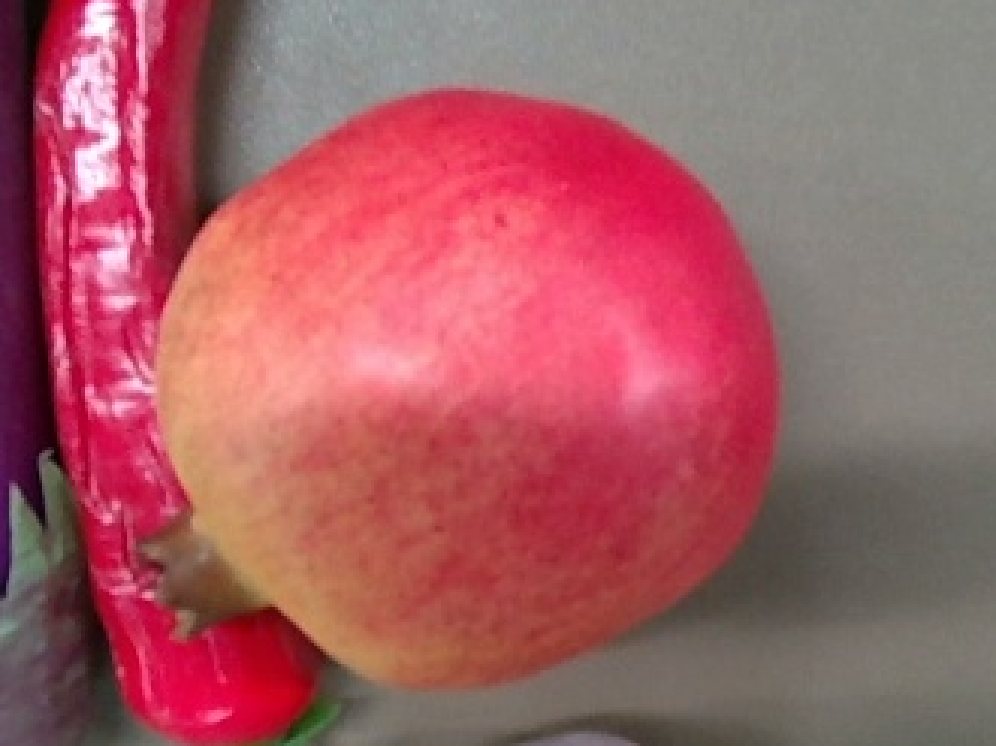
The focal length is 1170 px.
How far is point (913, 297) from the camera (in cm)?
20.2
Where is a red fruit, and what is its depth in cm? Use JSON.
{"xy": [469, 348], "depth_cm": 12.5}
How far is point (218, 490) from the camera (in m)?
0.13
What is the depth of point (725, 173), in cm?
19.5
